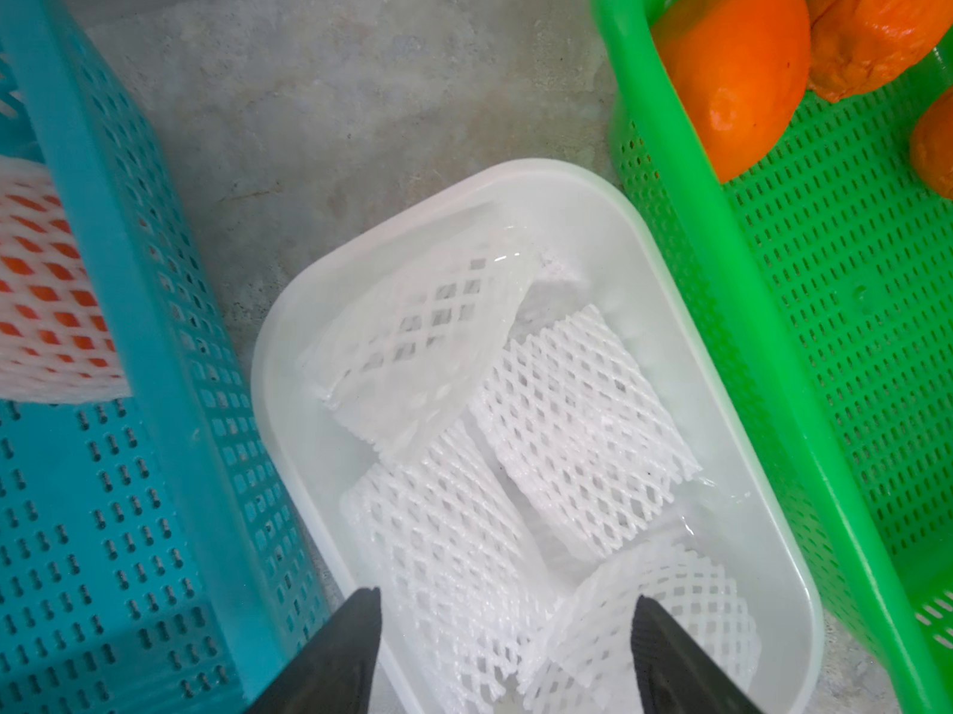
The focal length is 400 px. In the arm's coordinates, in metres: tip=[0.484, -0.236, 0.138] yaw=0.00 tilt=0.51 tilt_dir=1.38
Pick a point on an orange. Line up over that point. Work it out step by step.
Orange: pixel (732, 45)
Going straight down, the gripper lands at: (491, 507)
Offset right in the image ≈ 0.088 m
Offset up in the image ≈ 0.168 m
Image right, in the arm's axes = (cos(yaw), sin(yaw)) = (cos(0.00), sin(0.00)) = (1.000, 0.000)
Image up, in the arm's axes = (-sin(yaw), cos(yaw)) = (0.000, 1.000)
Move = offset right × image right + offset up × image up = 0.088 × (1.000, 0.000) + 0.168 × (0.000, 1.000) = (0.088, 0.168) m
New position = tip + move = (0.484, -0.236) + (0.088, 0.168) = (0.572, -0.068) m
Distance to move = √(0.088² + 0.168²) = 0.190 m
Lined up to begin with (within 0.02 m)? 0.190 ≥ 0.02, so no
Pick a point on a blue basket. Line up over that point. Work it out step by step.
Blue basket: pixel (137, 595)
Going straight down, the gripper lands at: (491, 507)
Offset right in the image ≈ -0.168 m
Offset up in the image ≈ -0.045 m
Image right, in the arm's axes = (cos(yaw), sin(yaw)) = (cos(0.00), sin(0.00)) = (1.000, 0.000)
Image up, in the arm's axes = (-sin(yaw), cos(yaw)) = (0.000, 1.000)
Move = offset right × image right + offset up × image up = -0.168 × (1.000, 0.000) + (-0.045) × (0.000, 1.000) = (-0.168, -0.045) m
New position = tip + move = (0.484, -0.236) + (-0.168, -0.045) = (0.316, -0.281) m
Distance to move = √((-0.168)² + (-0.045)²) = 0.174 m
Lined up to begin with (within 0.02 m)? 0.174 ≥ 0.02, so no
